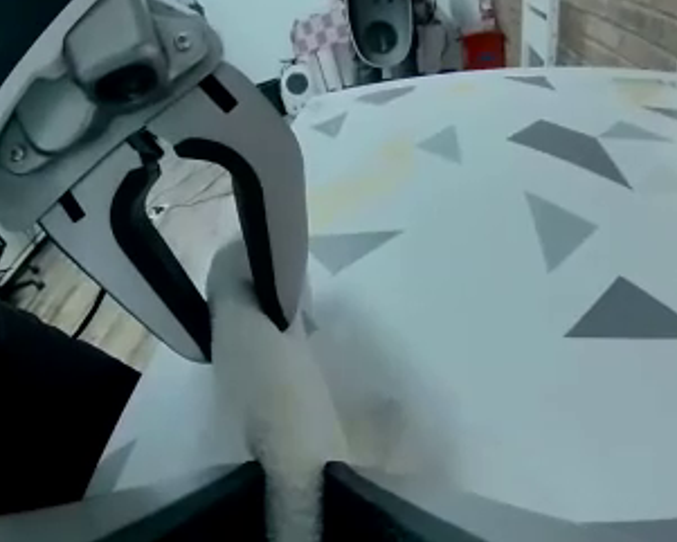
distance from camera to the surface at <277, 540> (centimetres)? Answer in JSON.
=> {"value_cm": 8.8}
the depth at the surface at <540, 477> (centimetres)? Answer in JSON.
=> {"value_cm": 11.2}
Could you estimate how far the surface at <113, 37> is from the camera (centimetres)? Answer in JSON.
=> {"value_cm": 6.9}
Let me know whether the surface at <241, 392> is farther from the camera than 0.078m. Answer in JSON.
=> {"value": true}
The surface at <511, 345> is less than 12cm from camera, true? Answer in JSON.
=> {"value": false}
